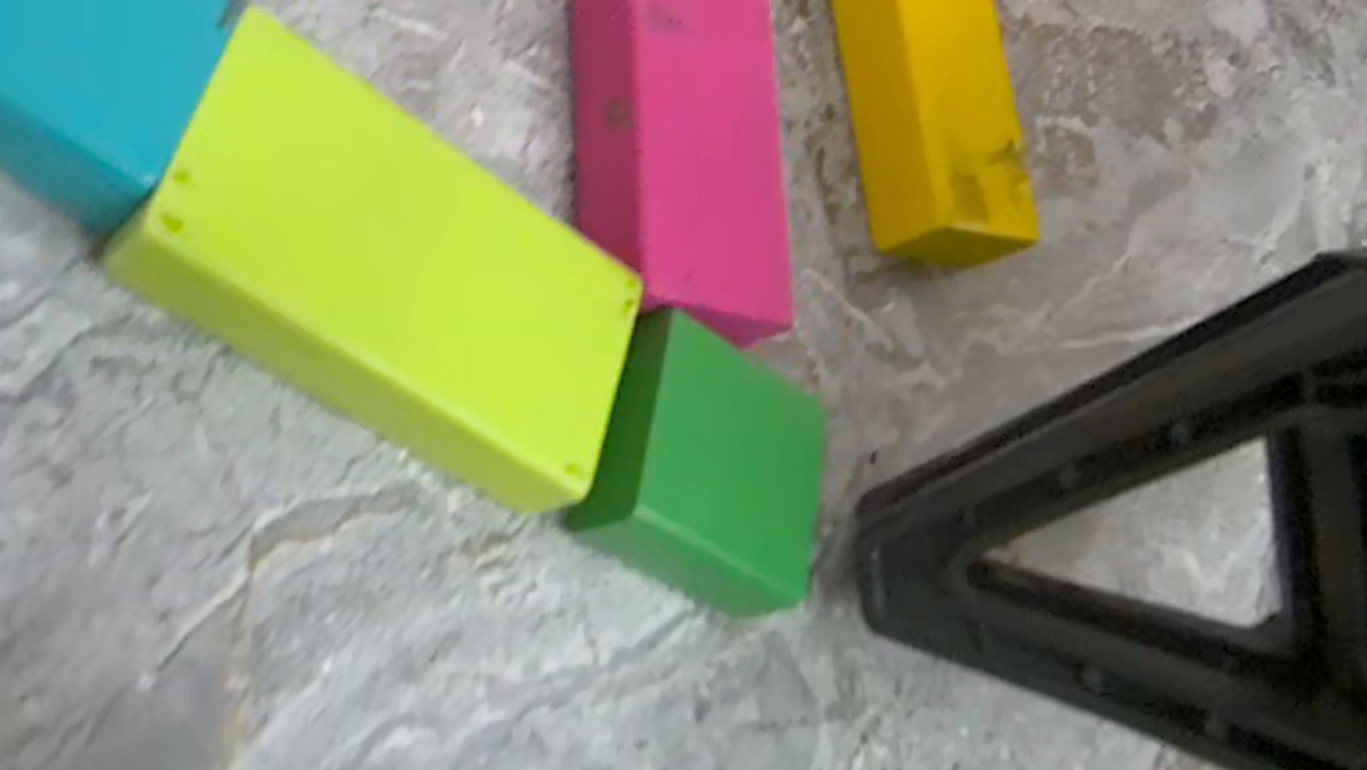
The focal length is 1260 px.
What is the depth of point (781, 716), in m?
0.178
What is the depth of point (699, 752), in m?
0.168
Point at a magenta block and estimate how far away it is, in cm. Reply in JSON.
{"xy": [675, 111], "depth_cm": 17.5}
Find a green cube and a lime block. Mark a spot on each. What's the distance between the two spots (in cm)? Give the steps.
Green cube: at (708, 462), depth ≈ 16.1 cm
Lime block: at (378, 256), depth ≈ 13.8 cm
Gap across the image ≈ 4.6 cm
Depth gap = 16.1 - 13.8 = 2.3 cm
Total distance = √(gap across the image² + depth gap²) = √(4.6² + 2.3²) = 5.1 cm
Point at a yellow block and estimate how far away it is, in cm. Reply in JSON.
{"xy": [930, 71], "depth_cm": 21.4}
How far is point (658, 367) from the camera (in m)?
0.160
